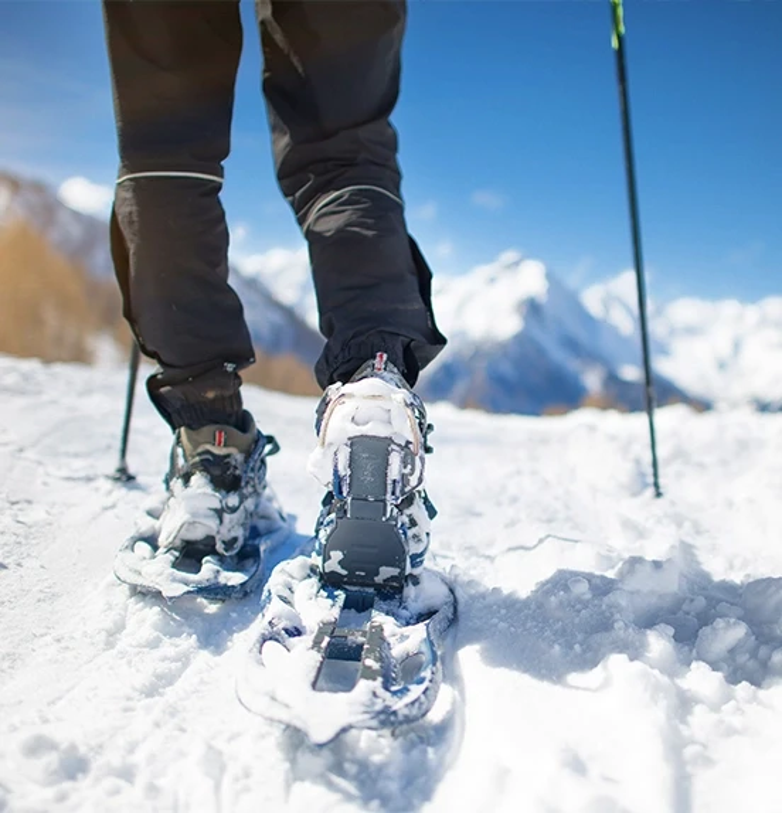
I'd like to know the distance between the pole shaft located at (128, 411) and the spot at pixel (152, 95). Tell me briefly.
Somewhere around 26.5 in.
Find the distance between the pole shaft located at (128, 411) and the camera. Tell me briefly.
Estimated at 62.0 in.
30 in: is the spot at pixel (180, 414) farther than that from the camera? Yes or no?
Yes
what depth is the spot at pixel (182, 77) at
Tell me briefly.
Somewhere near 41.0 in.
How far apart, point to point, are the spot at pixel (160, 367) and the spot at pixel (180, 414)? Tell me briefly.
2.5 in or so.
